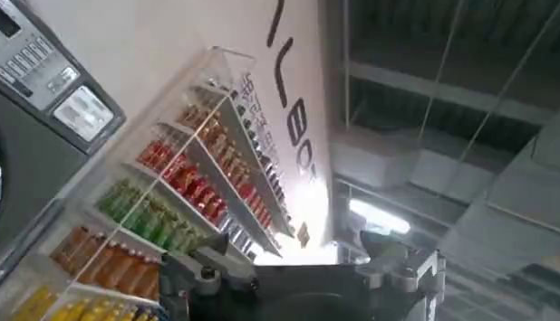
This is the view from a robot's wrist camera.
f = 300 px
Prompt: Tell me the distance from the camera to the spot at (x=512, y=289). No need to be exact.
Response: Approximately 5.8 m.

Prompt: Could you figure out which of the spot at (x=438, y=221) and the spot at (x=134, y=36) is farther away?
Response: The farther one is the spot at (x=438, y=221).

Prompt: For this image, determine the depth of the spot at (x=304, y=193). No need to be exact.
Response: Somewhere near 5.0 m.

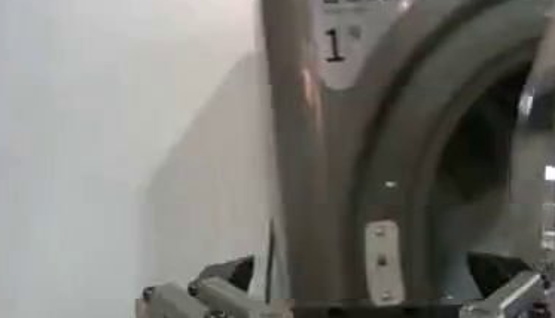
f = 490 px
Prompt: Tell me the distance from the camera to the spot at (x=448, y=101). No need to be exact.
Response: Approximately 0.5 m.

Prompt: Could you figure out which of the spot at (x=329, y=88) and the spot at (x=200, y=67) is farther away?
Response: The farther one is the spot at (x=200, y=67).

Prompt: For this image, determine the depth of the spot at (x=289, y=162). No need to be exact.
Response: Somewhere near 0.5 m.

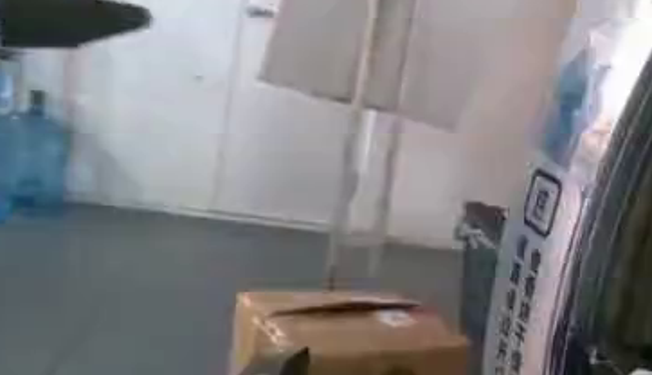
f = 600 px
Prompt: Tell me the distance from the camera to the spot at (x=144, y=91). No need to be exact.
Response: Approximately 3.3 m.

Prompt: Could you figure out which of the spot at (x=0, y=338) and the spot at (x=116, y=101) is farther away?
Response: The farther one is the spot at (x=116, y=101).

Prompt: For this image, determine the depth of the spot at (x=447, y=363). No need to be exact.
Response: Somewhere near 1.1 m.

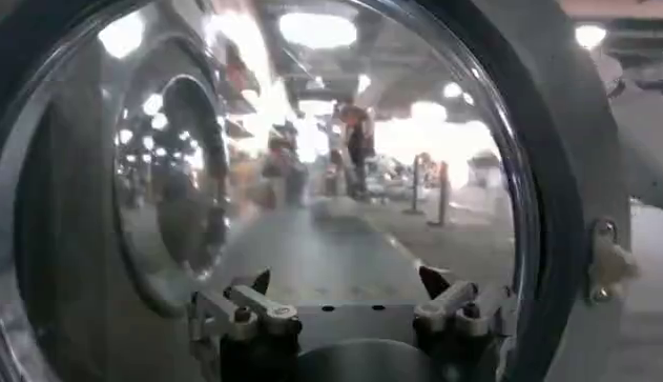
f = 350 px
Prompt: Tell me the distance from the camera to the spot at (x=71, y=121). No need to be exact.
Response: Approximately 0.4 m.

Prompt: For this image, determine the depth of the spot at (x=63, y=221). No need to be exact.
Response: Somewhere near 0.4 m.

